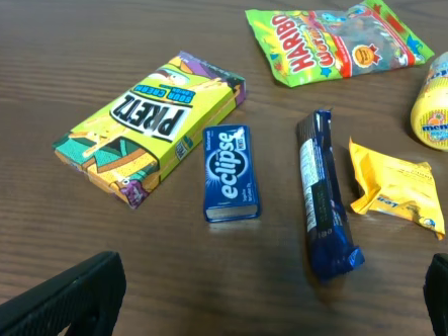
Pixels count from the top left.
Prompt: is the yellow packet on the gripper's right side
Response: Yes

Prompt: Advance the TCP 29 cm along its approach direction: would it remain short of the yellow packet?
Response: No

